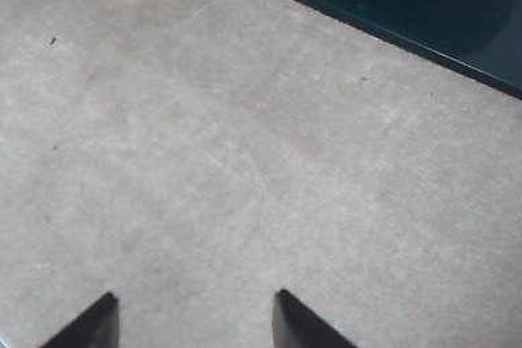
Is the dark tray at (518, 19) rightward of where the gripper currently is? Yep
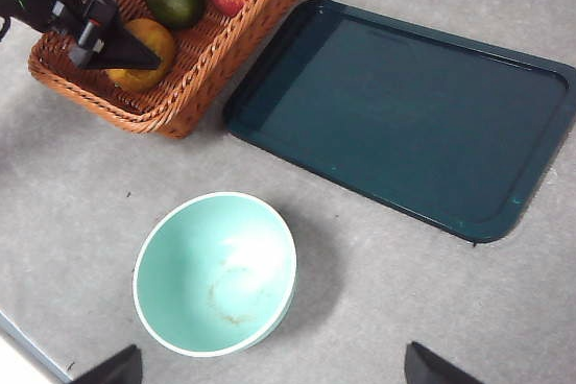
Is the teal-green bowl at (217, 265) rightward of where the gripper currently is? Nope
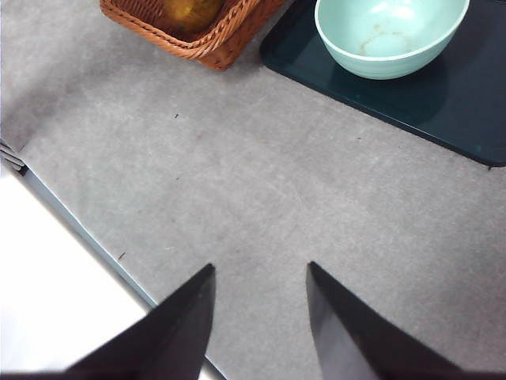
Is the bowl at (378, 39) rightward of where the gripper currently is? Yep
